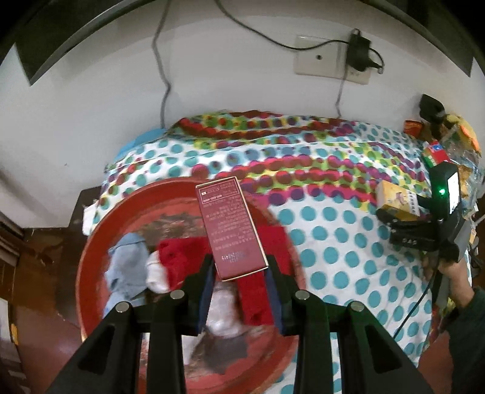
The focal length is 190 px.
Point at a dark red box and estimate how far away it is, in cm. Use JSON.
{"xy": [233, 237], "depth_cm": 10.6}
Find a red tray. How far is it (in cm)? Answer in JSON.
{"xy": [162, 209], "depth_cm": 28.6}
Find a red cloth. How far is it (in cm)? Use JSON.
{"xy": [181, 255], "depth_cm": 17.1}
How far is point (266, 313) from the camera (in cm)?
16.2
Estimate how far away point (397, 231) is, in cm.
18.4
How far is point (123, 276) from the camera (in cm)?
15.9
